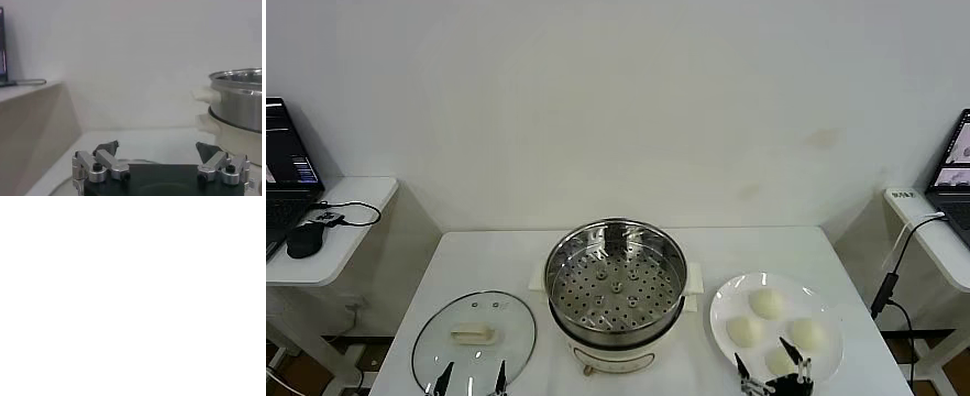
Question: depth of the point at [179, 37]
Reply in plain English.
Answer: In this image, the depth of the point at [179, 37] is roughly 68.5cm.

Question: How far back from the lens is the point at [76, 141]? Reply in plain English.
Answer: From the look of it, the point at [76, 141] is 72.8cm from the camera.

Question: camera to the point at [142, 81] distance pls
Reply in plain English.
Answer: In camera coordinates, the point at [142, 81] has a depth of 73.2cm.

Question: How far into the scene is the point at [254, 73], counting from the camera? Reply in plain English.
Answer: The distance between the lens and the point at [254, 73] is 47.1cm.

